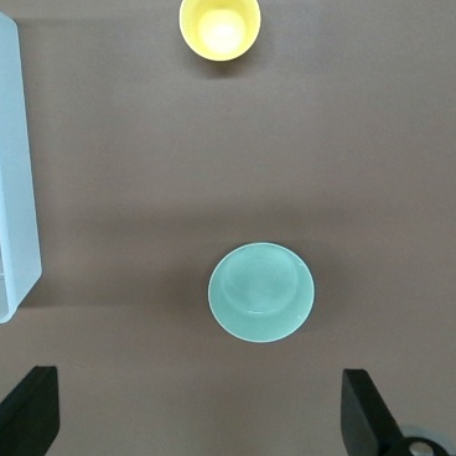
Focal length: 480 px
- Find the distance between the mint-green bowl @ (260, 291) and the yellow cup @ (219, 9).
A: 10 cm
B: 19 cm
C: 60 cm
D: 33 cm
- D
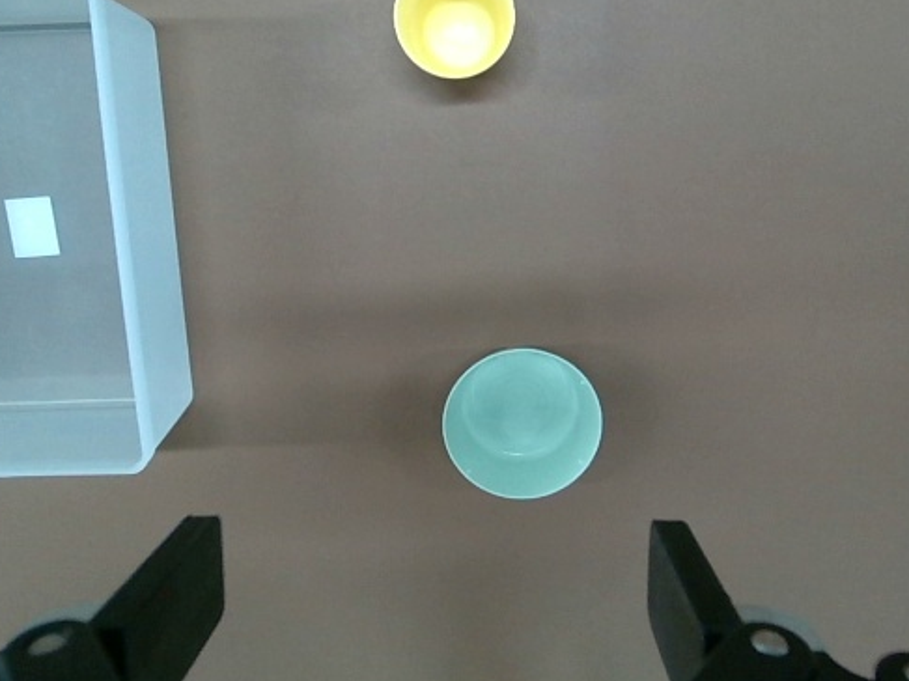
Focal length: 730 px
- Find the distance between the yellow cup @ (452, 12) and the mint-green bowl @ (523, 422).
A: 20 cm
B: 33 cm
- B
